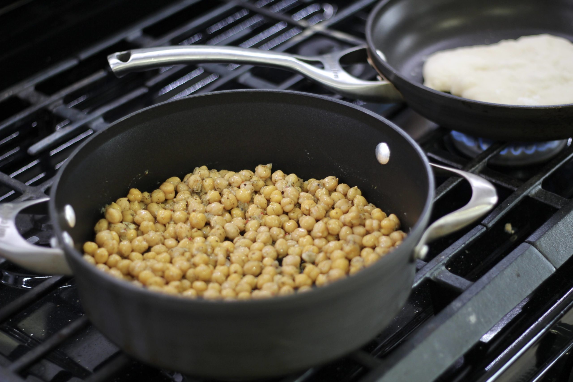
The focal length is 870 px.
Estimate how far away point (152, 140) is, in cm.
62.4
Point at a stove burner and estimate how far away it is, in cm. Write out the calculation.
Location: (510, 151)
Edge pixels: (454, 145), (557, 153)
Size in the image = √((557 - 454)² + (153 - 145)²) = 103 px
Actual size ≈ 8.5 cm
Distance from the camera = focal length · actual size / size in the image = 870 · 8.5 / 103 = 71.8 cm
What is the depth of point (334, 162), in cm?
64.8
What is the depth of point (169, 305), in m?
0.467
